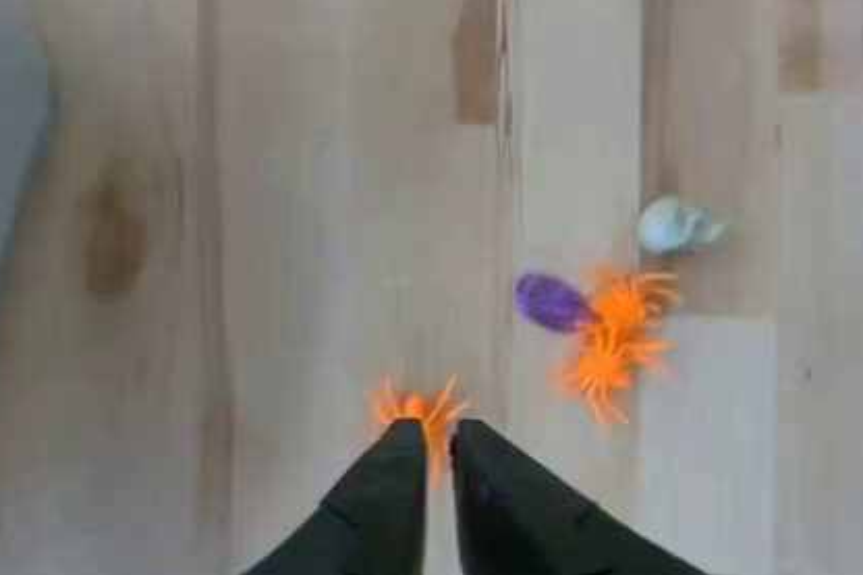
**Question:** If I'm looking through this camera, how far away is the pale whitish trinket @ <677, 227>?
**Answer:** About 7.5 inches.

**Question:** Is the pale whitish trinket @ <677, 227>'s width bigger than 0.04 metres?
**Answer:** No.

